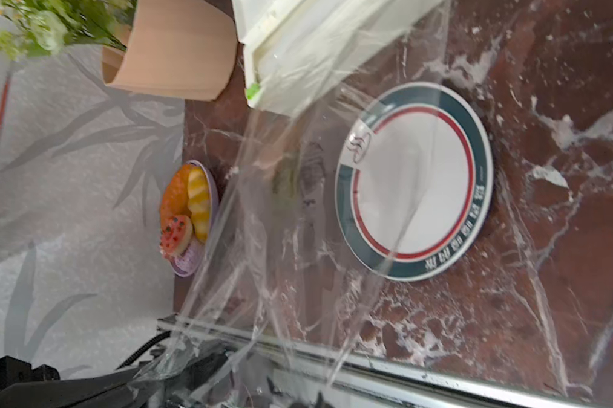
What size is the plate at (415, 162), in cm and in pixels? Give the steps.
Actual size: about 18.8 cm
Edge pixels: (414, 83), (414, 280)
Size in pixels = 280 - 83 = 197 px
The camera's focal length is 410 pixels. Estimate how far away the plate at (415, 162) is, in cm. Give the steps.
Depth = focal length * actual size / size in pixels = 410 * 18.8 / 197 = 39.1 cm
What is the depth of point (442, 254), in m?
0.367
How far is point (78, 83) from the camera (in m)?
0.823
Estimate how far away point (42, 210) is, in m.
0.758
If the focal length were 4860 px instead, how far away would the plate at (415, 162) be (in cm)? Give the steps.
Depth = focal length * actual size / size in pixels = 4860 * 18.8 / 197 = 463.8 cm
